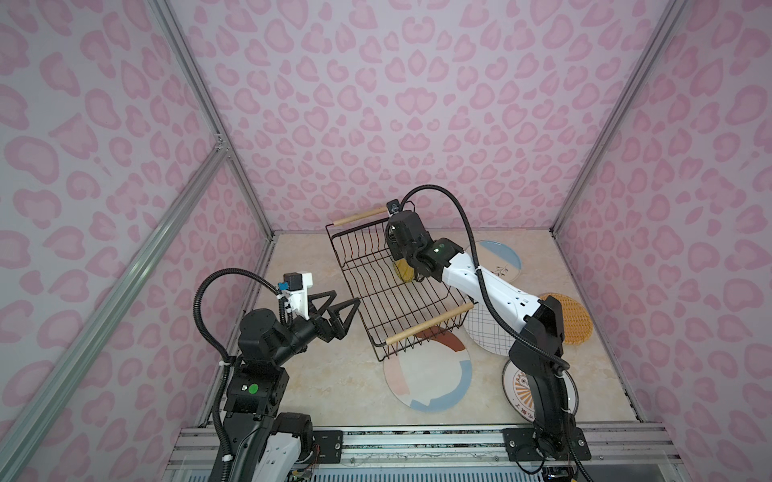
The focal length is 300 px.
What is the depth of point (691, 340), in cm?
71.4
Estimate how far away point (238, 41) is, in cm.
76.7
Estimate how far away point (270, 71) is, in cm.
82.0
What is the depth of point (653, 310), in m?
0.819
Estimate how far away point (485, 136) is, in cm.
96.5
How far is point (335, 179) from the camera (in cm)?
108.2
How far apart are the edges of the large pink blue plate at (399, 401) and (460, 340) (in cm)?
25.4
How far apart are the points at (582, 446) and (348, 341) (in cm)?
66.9
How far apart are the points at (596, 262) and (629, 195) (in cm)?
25.0
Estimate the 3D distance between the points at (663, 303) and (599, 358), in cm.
23.2
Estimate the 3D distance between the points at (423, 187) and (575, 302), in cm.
68.4
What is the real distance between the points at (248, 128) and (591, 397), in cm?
127.1
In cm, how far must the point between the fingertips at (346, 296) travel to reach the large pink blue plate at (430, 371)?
38.4
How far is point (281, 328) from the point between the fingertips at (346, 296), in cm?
16.4
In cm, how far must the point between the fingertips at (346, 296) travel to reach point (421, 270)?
17.8
